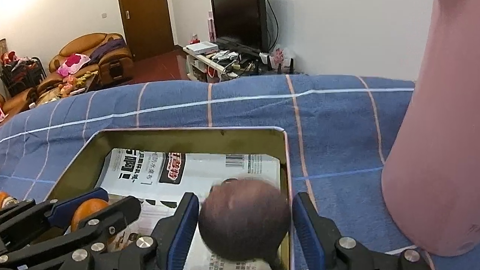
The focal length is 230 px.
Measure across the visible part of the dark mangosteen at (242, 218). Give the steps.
Actual span ≈ 4.1 cm
Edge pixels: (202, 204), (286, 235)
Span in the image = √((286 − 202)² + (235 − 204)²) = 90 px
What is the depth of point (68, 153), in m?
0.251
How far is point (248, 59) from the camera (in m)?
1.484
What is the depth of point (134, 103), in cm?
25.8
